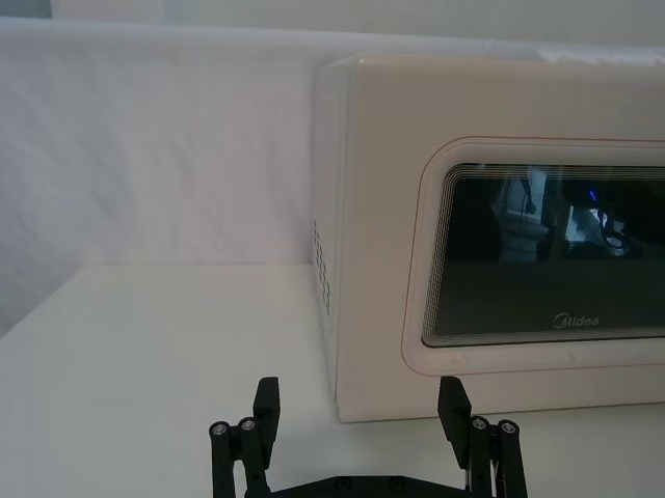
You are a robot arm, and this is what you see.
I need to know which is nearer the camera, the surface at (x=527, y=407) or the surface at (x=169, y=143).
=> the surface at (x=527, y=407)
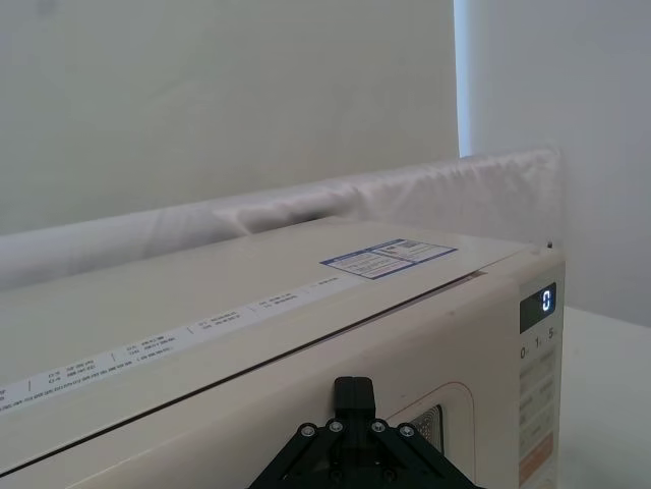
I need to know which is nearer the camera, the surface at (x=137, y=47) or the surface at (x=357, y=239).
=> the surface at (x=357, y=239)
